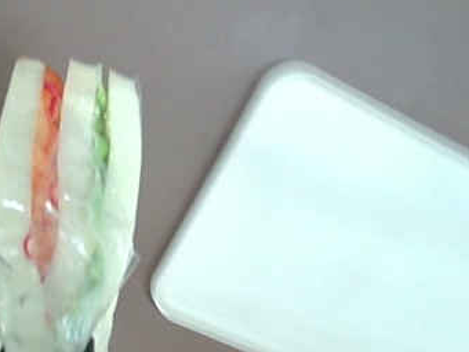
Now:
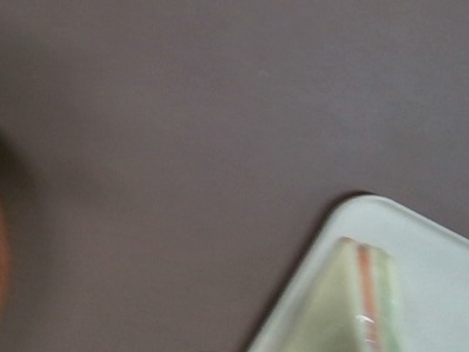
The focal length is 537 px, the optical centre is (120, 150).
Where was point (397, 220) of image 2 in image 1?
[316, 94]
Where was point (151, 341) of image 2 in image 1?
hidden
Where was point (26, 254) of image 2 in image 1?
out of view
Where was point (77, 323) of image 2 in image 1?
hidden
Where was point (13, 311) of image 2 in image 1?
out of view
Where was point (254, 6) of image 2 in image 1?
out of view
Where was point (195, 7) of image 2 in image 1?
out of view
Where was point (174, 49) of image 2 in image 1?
out of view
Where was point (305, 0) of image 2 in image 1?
out of view
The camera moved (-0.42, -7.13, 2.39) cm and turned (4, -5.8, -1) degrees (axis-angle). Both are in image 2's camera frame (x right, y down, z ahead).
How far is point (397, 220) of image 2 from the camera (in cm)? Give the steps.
Same point in image 1: (316, 94)
Lens distortion: small
With the camera's turn undone = (316, 94) rotated by (-4, 5.8, 1) degrees = (380, 134)
Parallax in y = 134 - 220 = -86 px
Pixels from centre = 134 - 150 = -16 px
Depth = (focal length * move down - pixels from centre * move ahead) / parallax = (537 * (-7.13) - (-16) * 2.39) / (-86) = (-3828.81 - (-38.24)) / (-86) = -3790.57 / (-86) = 44.1 cm
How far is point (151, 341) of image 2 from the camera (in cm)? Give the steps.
Same point in image 1: hidden, so can't triangulate
Depth by eye: about 47.2 cm
